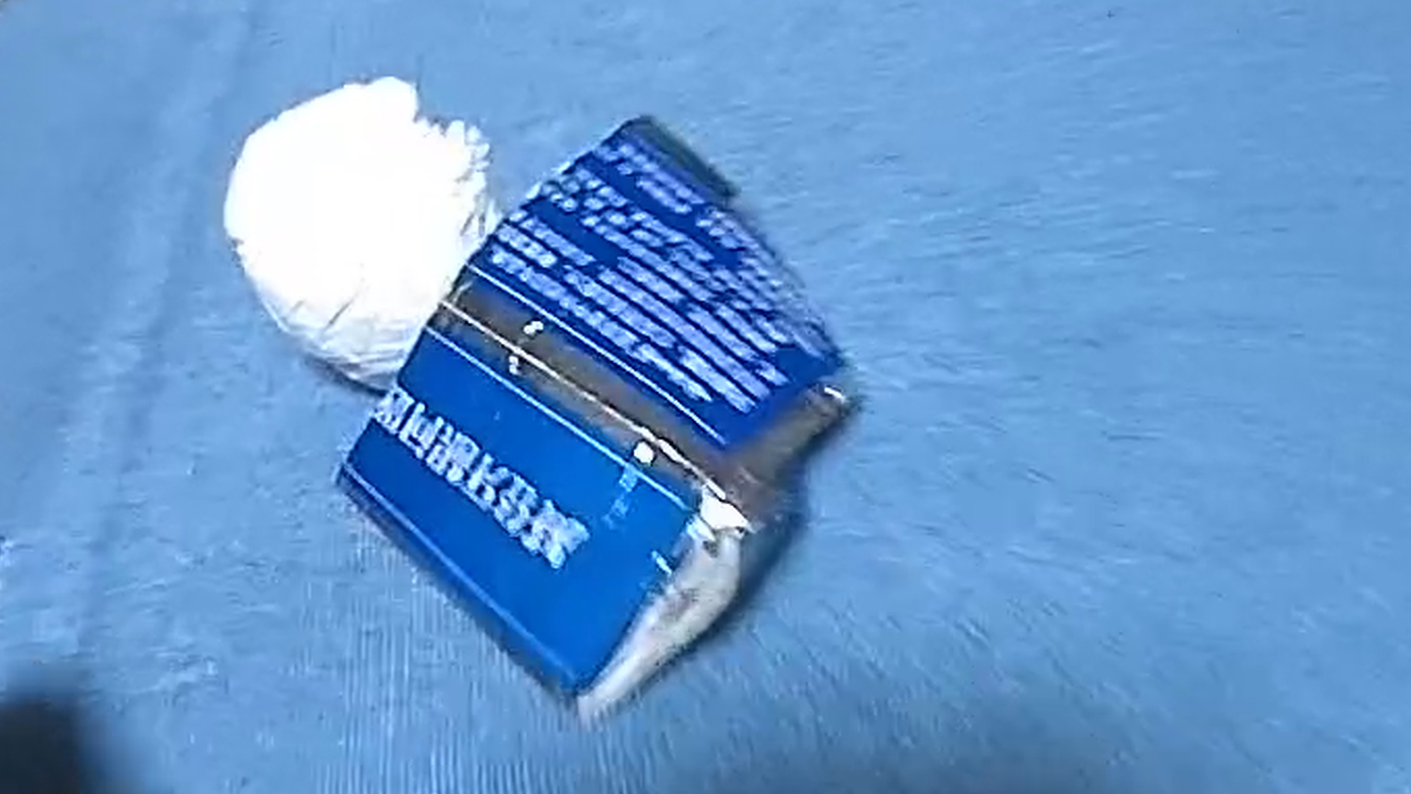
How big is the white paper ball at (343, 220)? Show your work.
Real span ≈ 4.6 cm
Edges: (277, 323), (421, 101)
Apparent span = √((421 − 277)² + (323 − 101)²) = 265 px
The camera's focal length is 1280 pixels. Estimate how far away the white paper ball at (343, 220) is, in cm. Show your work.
Distance from the camera = focal length × real span / apparent span = 1280 × 4.6 / 265 = 22.2 cm
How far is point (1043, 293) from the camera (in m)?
0.219
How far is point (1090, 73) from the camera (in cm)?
25.7
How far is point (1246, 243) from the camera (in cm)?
21.9
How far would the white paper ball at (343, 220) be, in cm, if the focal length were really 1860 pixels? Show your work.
Distance from the camera = focal length × real span / apparent span = 1860 × 4.6 / 265 = 32.3 cm
